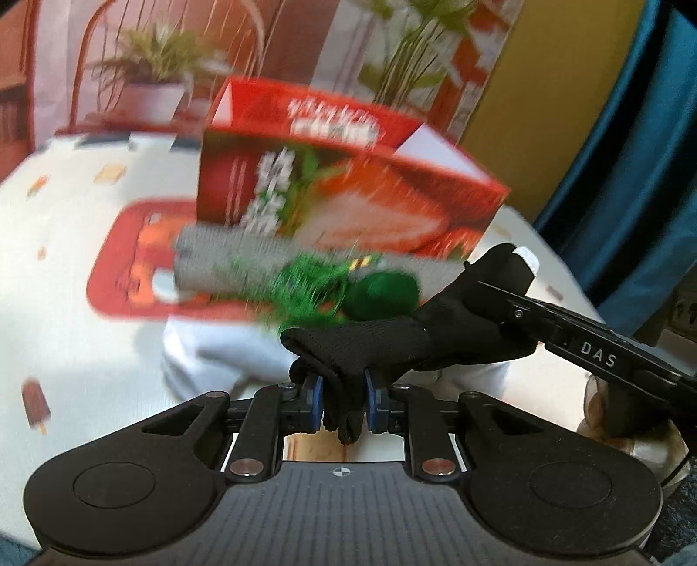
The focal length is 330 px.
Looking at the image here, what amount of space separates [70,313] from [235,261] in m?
0.151

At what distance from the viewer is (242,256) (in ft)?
0.819

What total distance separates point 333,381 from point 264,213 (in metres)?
0.183

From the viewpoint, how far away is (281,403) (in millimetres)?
95

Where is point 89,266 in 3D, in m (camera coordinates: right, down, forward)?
(-0.232, -0.025, 0.232)

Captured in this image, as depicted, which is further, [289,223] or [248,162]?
[289,223]

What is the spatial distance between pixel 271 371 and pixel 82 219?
0.923ft

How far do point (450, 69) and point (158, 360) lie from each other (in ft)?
2.542

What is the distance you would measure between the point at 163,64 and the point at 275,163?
0.513 metres

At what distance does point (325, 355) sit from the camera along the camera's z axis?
0.136m

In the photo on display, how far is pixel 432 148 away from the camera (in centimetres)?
42.6

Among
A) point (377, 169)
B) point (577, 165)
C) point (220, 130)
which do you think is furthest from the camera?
point (577, 165)

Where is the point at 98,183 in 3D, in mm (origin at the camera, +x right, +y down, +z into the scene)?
(-314, -141, 314)

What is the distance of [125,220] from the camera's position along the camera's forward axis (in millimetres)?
287

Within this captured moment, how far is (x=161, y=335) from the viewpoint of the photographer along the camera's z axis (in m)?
0.217

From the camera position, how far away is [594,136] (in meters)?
0.534

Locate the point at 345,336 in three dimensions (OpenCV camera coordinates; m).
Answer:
(0.001, 0.019, 0.146)

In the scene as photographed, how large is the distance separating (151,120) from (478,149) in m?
0.779

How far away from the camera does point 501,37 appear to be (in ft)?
1.710

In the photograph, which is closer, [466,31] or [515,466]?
[515,466]

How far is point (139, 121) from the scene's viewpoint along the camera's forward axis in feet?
1.718

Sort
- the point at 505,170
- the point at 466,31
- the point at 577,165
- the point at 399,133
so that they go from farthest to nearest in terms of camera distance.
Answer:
1. the point at 505,170
2. the point at 577,165
3. the point at 466,31
4. the point at 399,133

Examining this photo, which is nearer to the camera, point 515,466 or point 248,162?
point 515,466
